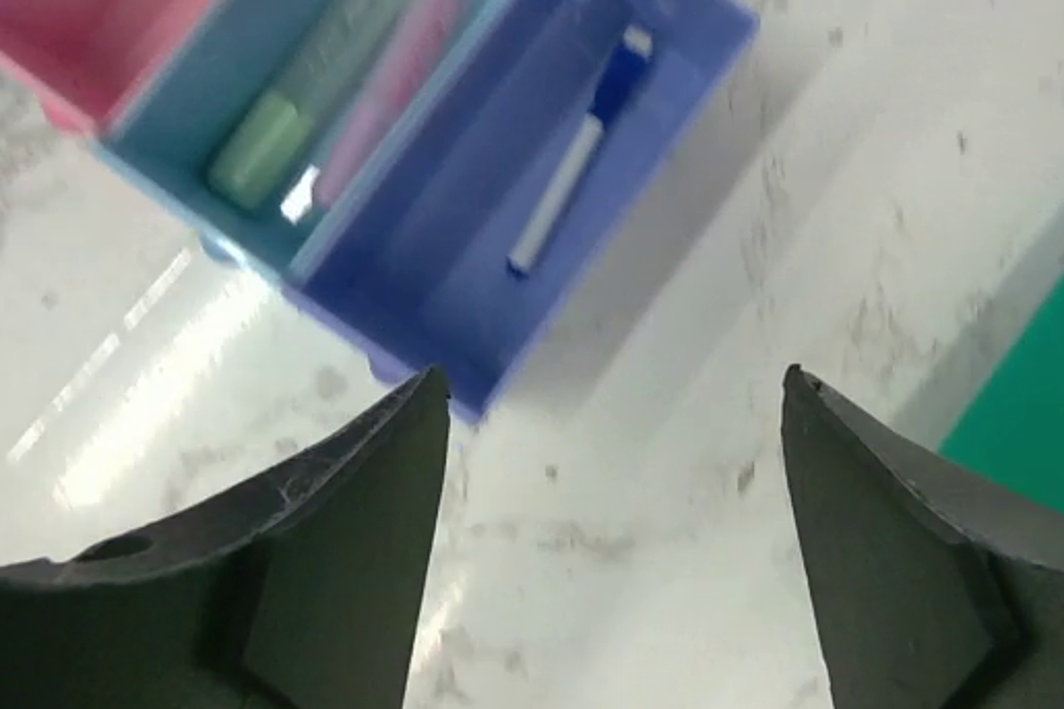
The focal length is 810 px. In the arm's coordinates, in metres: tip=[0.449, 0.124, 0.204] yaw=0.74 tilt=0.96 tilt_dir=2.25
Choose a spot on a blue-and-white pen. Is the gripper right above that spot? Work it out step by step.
Blue-and-white pen: at (624, 71)
Spot straight below the gripper: (576, 374)
Error right in the image ~ 0.018 m
Error up in the image ~ 0.123 m
Image right, in the arm's axes = (cos(yaw), sin(yaw)) = (cos(0.74), sin(0.74)) = (0.738, 0.674)
Image up, in the arm's axes = (-sin(yaw), cos(yaw)) = (-0.674, 0.738)
Move = error right * image right + error up * image up = 0.018 * (0.738, 0.674) + 0.123 * (-0.674, 0.738) = (-0.070, 0.103) m
New position = tip + move = (0.449, 0.124) + (-0.070, 0.103) = (0.379, 0.227) m
Length of the move = sqrt((-0.070)**2 + 0.103**2) = 0.125 m
Lined up (within 0.02 m)? 0.125 >= 0.02, so no
